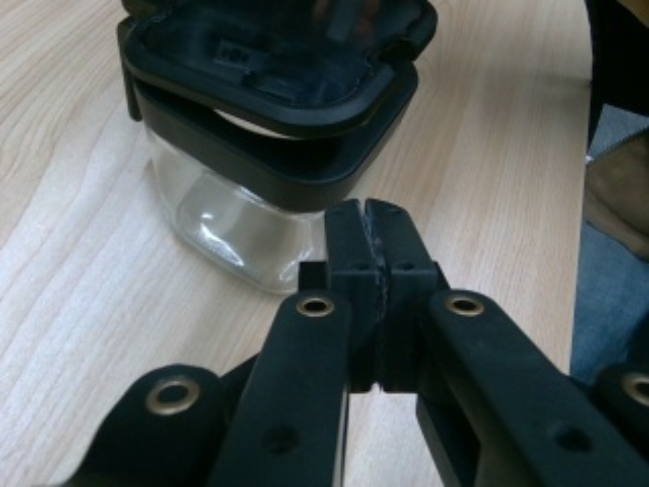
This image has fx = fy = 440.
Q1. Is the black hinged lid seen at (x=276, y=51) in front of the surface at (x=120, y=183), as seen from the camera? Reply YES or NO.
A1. YES.

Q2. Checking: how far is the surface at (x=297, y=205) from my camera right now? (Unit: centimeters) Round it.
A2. 12 cm.

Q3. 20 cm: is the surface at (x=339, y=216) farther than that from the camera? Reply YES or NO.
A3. NO.

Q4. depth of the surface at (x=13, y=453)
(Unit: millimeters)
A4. 145 mm.

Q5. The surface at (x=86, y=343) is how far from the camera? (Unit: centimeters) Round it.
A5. 17 cm.

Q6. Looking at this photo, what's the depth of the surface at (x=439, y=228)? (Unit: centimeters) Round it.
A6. 22 cm.

